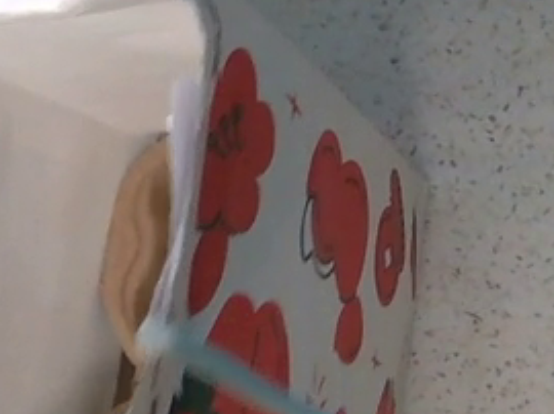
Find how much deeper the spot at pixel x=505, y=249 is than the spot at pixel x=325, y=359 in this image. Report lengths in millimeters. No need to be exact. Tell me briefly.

Looks like 138 mm.

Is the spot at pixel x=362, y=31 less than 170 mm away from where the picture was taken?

nope

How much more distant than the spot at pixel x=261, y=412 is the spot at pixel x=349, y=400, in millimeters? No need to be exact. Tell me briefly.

Roughly 64 mm.

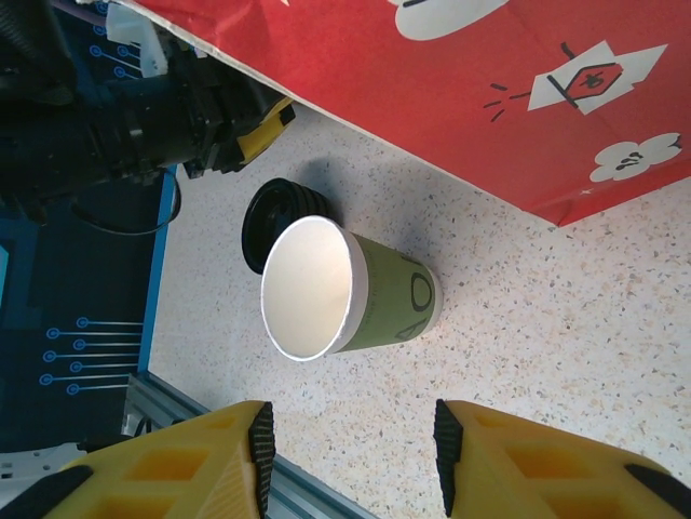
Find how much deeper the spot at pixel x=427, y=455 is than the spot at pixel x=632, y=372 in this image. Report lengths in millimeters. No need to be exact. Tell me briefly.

Looks like 82 mm.

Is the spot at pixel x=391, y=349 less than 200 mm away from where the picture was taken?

nope

